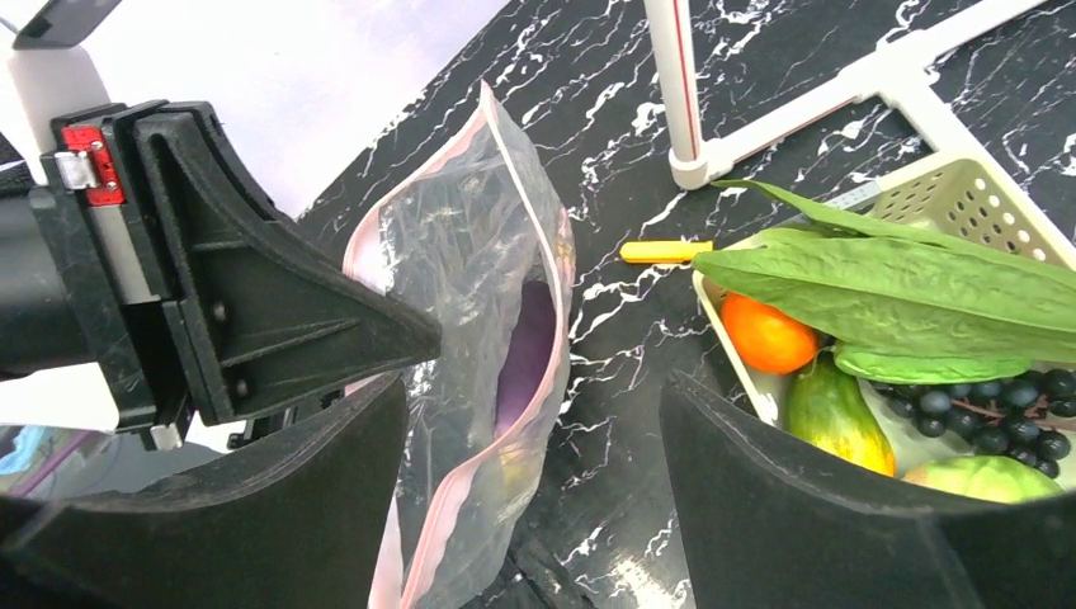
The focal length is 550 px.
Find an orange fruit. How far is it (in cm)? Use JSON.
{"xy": [774, 343], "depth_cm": 37.9}
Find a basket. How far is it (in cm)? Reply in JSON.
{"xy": [943, 196], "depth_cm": 40.9}
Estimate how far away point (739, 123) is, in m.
0.53
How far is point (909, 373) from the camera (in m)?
0.35
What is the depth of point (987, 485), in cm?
32.0
